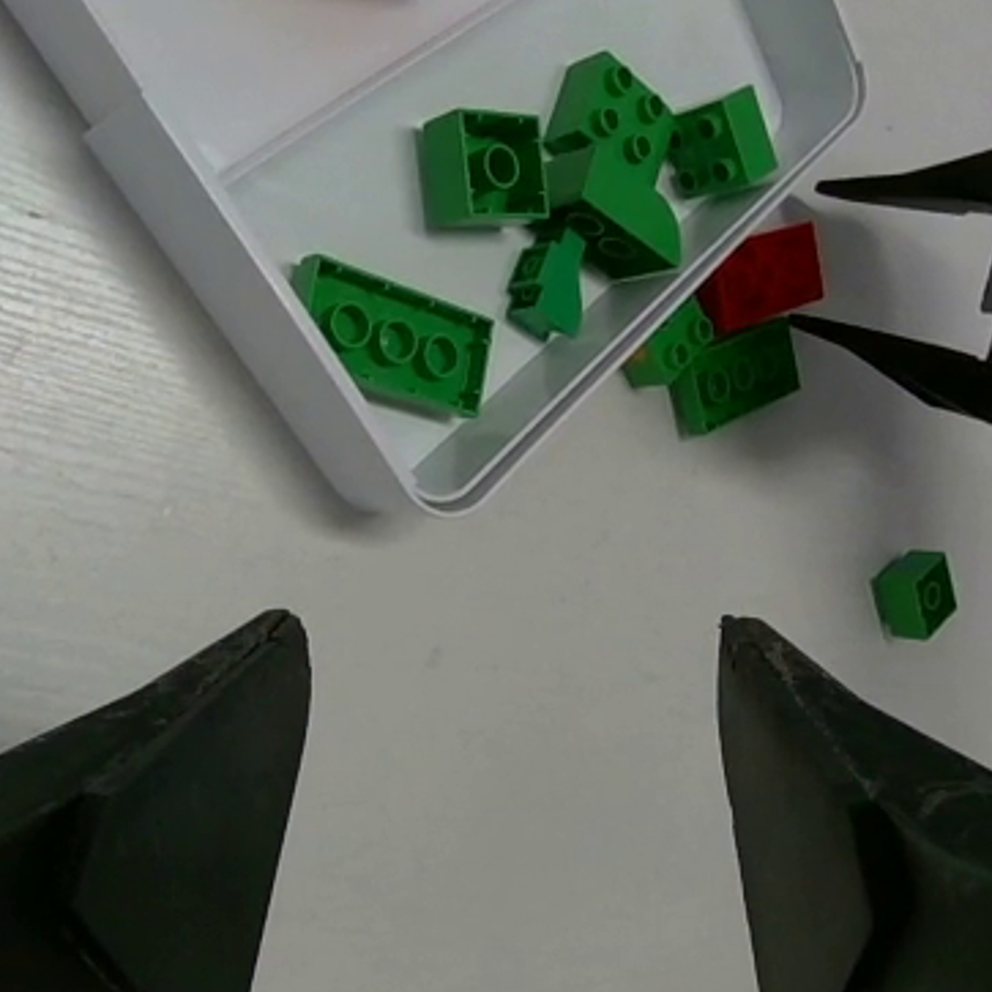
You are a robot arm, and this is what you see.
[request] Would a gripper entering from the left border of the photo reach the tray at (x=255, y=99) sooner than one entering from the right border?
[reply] Yes
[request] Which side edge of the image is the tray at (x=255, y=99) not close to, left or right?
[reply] Right
